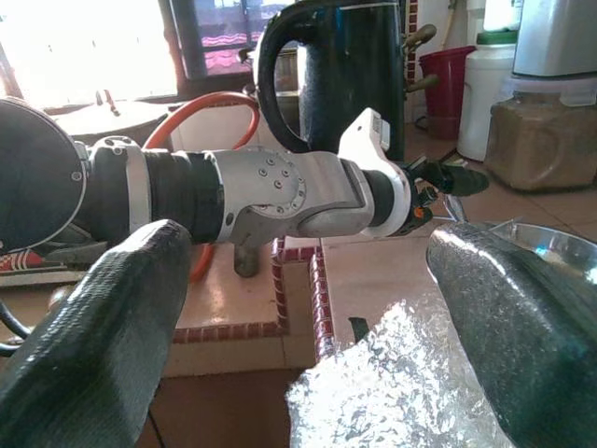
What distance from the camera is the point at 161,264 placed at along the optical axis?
79 mm

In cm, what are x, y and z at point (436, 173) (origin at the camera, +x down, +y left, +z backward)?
(-3.8, -11.8, -31.1)

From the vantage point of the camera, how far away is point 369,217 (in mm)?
278

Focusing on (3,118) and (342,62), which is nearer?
(3,118)

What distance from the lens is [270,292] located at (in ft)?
1.831

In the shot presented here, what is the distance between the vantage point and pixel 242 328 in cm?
50.6

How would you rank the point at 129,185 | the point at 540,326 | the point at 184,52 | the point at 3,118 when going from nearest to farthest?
the point at 540,326 → the point at 3,118 → the point at 129,185 → the point at 184,52

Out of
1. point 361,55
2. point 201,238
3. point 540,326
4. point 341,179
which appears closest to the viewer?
point 540,326

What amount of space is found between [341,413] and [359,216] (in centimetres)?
13.1

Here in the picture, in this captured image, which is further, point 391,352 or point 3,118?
point 391,352

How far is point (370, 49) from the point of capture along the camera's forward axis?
476 mm

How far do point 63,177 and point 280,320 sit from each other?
0.371 metres

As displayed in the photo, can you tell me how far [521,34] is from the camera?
488 millimetres

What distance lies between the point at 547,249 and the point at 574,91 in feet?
0.743

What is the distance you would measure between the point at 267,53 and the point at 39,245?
1.242 feet

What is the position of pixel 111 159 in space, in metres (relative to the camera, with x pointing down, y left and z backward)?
(-0.030, 0.092, -0.186)

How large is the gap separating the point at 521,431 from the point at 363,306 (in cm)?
28.2

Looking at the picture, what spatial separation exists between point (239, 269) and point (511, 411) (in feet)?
1.780

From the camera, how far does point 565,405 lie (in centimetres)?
5.7

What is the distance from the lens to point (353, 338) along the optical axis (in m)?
0.313

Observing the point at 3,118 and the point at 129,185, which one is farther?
the point at 129,185

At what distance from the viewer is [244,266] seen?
590 mm

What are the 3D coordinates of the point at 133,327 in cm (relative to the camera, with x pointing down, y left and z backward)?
(1.9, 2.8, -6.4)
